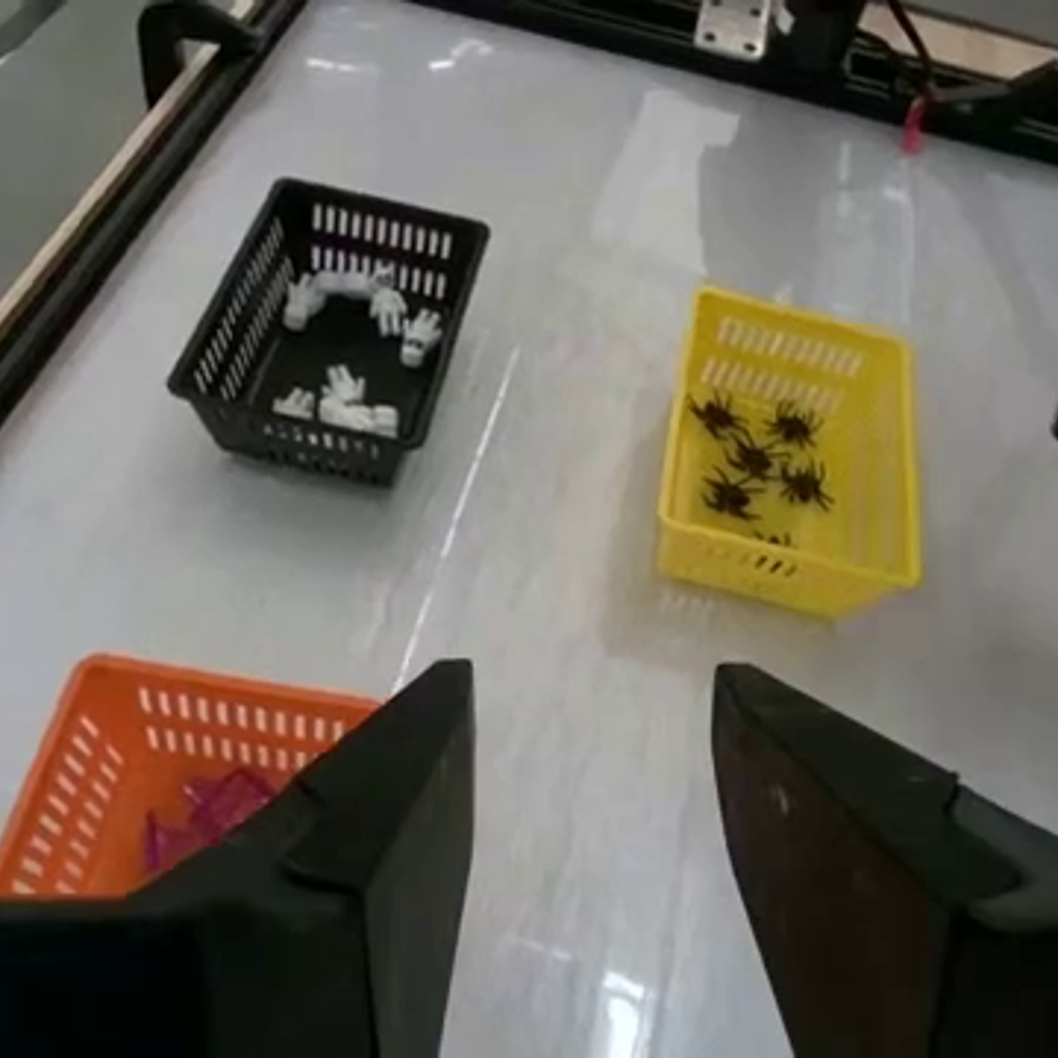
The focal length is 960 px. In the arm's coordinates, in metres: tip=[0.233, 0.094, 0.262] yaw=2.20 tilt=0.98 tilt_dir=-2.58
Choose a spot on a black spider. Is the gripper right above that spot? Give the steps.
Black spider: at (806, 480)
Spot straight below the gripper: (463, 1048)
Offset right in the image ≈ 0.165 m
Offset up in the image ≈ 0.259 m
Image right, in the arm's axes = (cos(yaw), sin(yaw)) = (cos(2.20), sin(2.20)) = (-0.589, 0.808)
Image up, in the arm's axes = (-sin(yaw), cos(yaw)) = (-0.808, -0.589)
Move = offset right · image right + offset up · image up = 0.165 · (-0.589, 0.808) + 0.259 · (-0.808, -0.589) = (-0.306, -0.019) m
New position = tip + move = (0.233, 0.094) + (-0.306, -0.019) = (-0.073, 0.075) m
Length of the move = √((-0.306)² + (-0.019)²) = 0.307 m
Lined up (within 0.02 m)? 0.307 ≥ 0.02, so no
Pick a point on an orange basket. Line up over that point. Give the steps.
Orange basket: at (160, 724)
Spot straight below the gripper: (463, 1048)
Offset right in the image ≈ -0.117 m
Offset up in the image ≈ 0.101 m
Image right, in the arm's axes = (cos(yaw), sin(yaw)) = (cos(2.20), sin(2.20)) = (-0.589, 0.808)
Image up, in the arm's axes = (-sin(yaw), cos(yaw)) = (-0.808, -0.589)
Move = offset right · image right + offset up · image up = -0.117 · (-0.589, 0.808) + 0.101 · (-0.808, -0.589) = (-0.013, -0.154) m
New position = tip + move = (0.233, 0.094) + (-0.013, -0.154) = (0.220, -0.060) m
Length of the move = √((-0.013)² + (-0.154)²) = 0.155 m
Lined up already (within 0.02 m)? 0.155 ≥ 0.02, so no
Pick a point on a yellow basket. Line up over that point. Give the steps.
Yellow basket: at (774, 354)
Spot straight below the gripper: (463, 1048)
Offset right in the image ≈ 0.149 m
Offset up in the image ≈ 0.318 m
Image right, in the arm's axes = (cos(yaw), sin(yaw)) = (cos(2.20), sin(2.20)) = (-0.589, 0.808)
Image up, in the arm's axes = (-sin(yaw), cos(yaw)) = (-0.808, -0.589)
Move = offset right · image right + offset up · image up = 0.149 · (-0.589, 0.808) + 0.318 · (-0.808, -0.589) = (-0.345, -0.067) m
New position = tip + move = (0.233, 0.094) + (-0.345, -0.067) = (-0.112, 0.027) m
Length of the move = √((-0.345)² + (-0.067)²) = 0.351 m
Lined up already (within 0.02 m)? 0.351 ≥ 0.02, so no
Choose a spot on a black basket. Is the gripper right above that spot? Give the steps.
Black basket: at (321, 224)
Spot straight below the gripper: (463, 1048)
Offset right in the image ≈ -0.090 m
Offset up in the image ≈ 0.376 m
Image right, in the arm's axes = (cos(yaw), sin(yaw)) = (cos(2.20), sin(2.20)) = (-0.589, 0.808)
Image up, in the arm's axes = (-sin(yaw), cos(yaw)) = (-0.808, -0.589)
Move = offset right · image right + offset up · image up = -0.090 · (-0.589, 0.808) + 0.376 · (-0.808, -0.589) = (-0.251, -0.294) m
New position = tip + move = (0.233, 0.094) + (-0.251, -0.294) = (-0.018, -0.200) m
Length of the move = √((-0.251)² + (-0.294)²) = 0.387 m
Lined up (within 0.02 m)? 0.387 ≥ 0.02, so no
